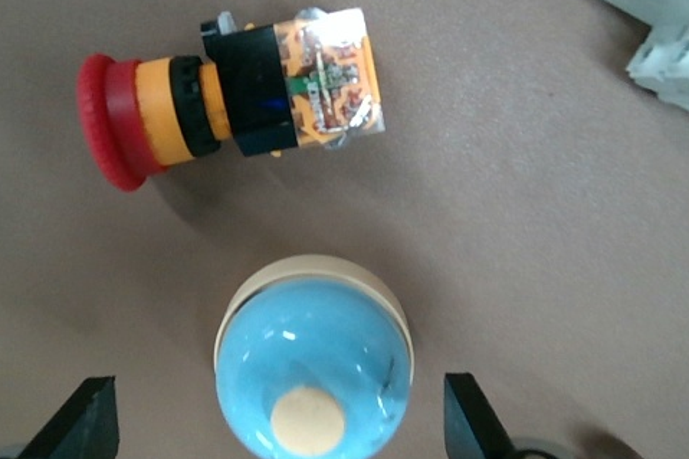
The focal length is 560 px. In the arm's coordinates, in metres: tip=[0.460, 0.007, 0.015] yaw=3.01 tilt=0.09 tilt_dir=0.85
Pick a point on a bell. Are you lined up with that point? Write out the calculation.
Bell: pixel (311, 370)
Going straight down, the gripper lands at: (280, 384)
Gap right in the image ≈ 0.011 m
Gap up in the image ≈ 0.011 m
Image right, in the arm's axes = (cos(yaw), sin(yaw)) = (cos(3.01), sin(3.01)) = (-0.991, 0.131)
Image up, in the arm's axes = (-sin(yaw), cos(yaw)) = (-0.131, -0.991)
Move = gap right × image right + gap up × image up = 0.011 × (-0.991, 0.131) + 0.011 × (-0.131, -0.991) = (-0.012, -0.009) m
Goal = tip + move = (0.460, 0.007) + (-0.012, -0.009) = (0.448, -0.002) m
Distance to move = √((-0.012)² + (-0.009)²) = 0.015 m
Lined up (within 0.02 m)? 0.015 < 0.02, so yes
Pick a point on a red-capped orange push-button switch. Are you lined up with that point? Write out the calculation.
Red-capped orange push-button switch: pixel (235, 98)
Going straight down, the gripper lands at: (280, 384)
Gap right in the image ≈ -0.009 m
Gap up in the image ≈ 0.084 m
Image right, in the arm's axes = (cos(yaw), sin(yaw)) = (cos(3.01), sin(3.01)) = (-0.991, 0.131)
Image up, in the arm's axes = (-sin(yaw), cos(yaw)) = (-0.131, -0.991)
Move = gap right × image right + gap up × image up = -0.009 × (-0.991, 0.131) + 0.084 × (-0.131, -0.991) = (-0.002, -0.084) m
Goal = tip + move = (0.460, 0.007) + (-0.002, -0.084) = (0.458, -0.077) m
Distance to move = √((-0.002)² + (-0.084)²) = 0.084 m
Lined up (within 0.02 m)? 0.084 ≥ 0.02, so no
